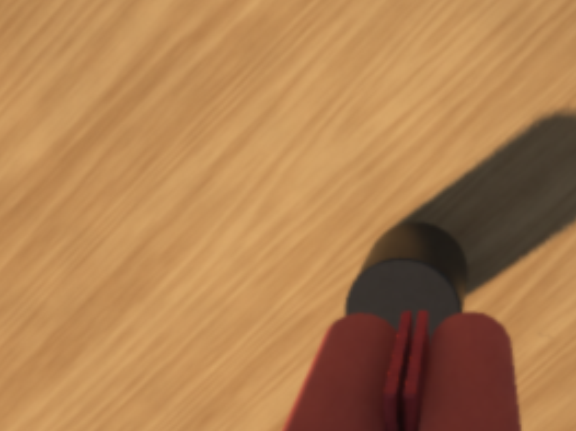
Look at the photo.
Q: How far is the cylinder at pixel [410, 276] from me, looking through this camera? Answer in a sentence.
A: It's about 19.6 cm away.
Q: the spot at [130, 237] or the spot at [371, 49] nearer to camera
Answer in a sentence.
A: The spot at [371, 49] is closer.
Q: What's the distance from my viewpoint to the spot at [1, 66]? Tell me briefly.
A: 25.0 cm, roughly.
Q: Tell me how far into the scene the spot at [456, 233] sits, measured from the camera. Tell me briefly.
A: Looks like 22.4 cm.
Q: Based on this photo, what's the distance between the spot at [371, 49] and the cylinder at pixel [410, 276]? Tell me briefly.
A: roughly 6.8 cm
